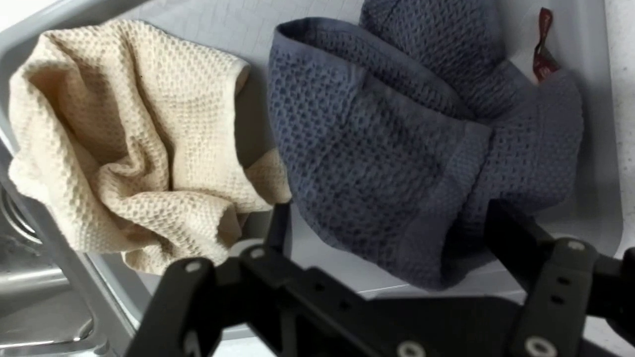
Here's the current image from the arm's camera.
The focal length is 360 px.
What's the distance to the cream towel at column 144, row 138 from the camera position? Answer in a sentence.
It's roughly 25.2 cm from the lens.

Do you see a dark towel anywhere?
yes

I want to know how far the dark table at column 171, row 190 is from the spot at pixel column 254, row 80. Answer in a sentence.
I don't see the dark table anywhere in the frame.

